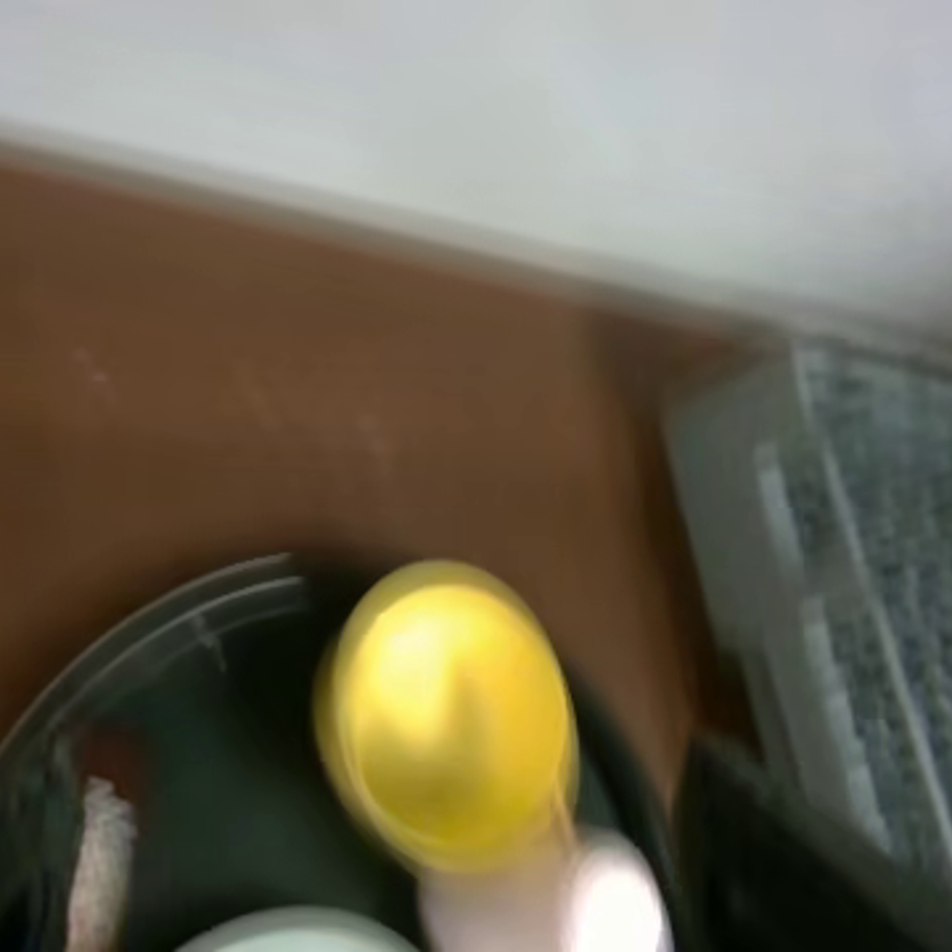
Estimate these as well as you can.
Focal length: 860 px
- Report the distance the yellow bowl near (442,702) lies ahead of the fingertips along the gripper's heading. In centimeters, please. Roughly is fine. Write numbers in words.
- Twenty-six centimetres.
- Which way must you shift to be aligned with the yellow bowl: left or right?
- Right.
